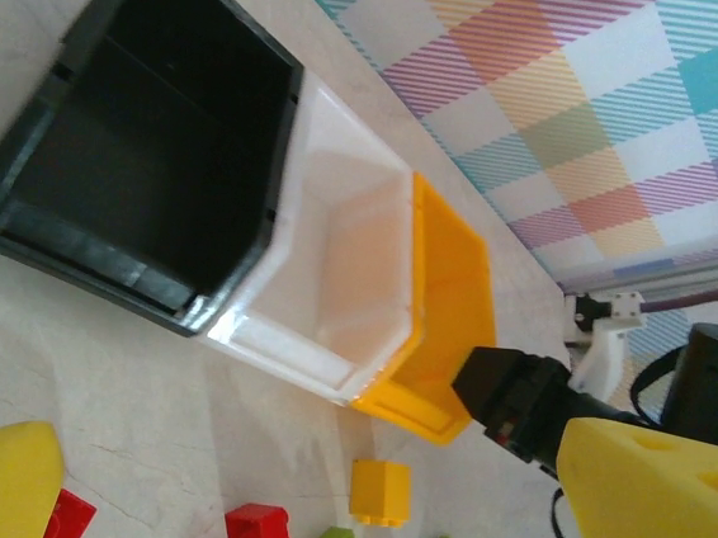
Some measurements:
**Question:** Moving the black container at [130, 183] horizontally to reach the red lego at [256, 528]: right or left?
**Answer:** right

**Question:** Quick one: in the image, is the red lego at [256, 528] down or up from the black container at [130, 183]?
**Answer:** down

